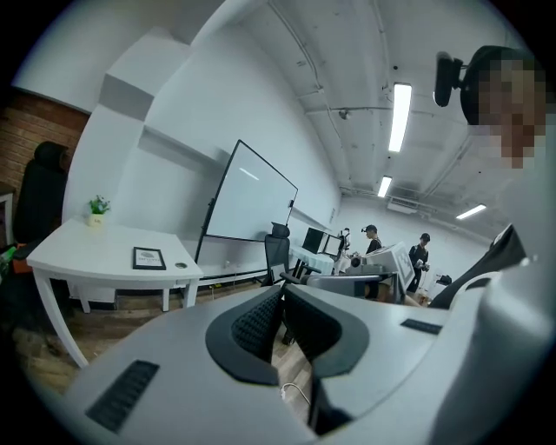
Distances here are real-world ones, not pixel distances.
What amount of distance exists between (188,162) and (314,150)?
244.4 centimetres

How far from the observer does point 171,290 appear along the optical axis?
109.1 centimetres

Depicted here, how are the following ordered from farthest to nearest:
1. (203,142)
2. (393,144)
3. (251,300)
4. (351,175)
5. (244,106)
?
(351,175) → (393,144) → (244,106) → (203,142) → (251,300)

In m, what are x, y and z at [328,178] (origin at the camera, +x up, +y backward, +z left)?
(1.233, -3.526, -1.392)

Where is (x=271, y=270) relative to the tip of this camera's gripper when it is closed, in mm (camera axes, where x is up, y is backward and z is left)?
(-474, -1238, 101)

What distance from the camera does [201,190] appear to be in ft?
3.936

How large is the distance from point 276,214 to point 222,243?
810 millimetres

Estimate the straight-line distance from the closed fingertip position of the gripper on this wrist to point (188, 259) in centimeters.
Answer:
80.5

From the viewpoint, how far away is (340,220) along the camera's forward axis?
510.1 centimetres

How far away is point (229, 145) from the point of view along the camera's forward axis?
3.850 ft

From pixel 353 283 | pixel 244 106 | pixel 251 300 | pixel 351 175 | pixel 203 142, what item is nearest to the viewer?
pixel 251 300

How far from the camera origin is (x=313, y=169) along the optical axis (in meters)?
2.699

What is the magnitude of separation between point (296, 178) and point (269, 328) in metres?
2.394

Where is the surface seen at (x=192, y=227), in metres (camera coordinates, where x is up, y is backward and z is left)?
(-0.060, -1.214, 0.912)

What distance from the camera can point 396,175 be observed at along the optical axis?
2894mm

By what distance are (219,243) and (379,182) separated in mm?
4755

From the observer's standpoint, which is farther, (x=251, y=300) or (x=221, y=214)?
(x=221, y=214)

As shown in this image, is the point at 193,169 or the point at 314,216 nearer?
the point at 193,169

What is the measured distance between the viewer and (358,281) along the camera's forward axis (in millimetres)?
140

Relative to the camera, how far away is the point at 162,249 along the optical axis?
0.628m

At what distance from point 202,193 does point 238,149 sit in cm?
57.5

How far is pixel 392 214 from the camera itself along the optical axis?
413.5 centimetres

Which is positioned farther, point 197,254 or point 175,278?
point 197,254

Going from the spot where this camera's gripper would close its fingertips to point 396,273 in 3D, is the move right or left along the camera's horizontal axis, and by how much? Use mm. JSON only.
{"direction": "right", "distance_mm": 151}

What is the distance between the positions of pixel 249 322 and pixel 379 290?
182 mm

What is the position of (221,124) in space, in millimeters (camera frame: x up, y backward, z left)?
(939, -1037, 563)

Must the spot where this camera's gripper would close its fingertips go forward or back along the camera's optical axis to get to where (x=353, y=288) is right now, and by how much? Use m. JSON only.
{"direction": "forward", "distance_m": 0.026}
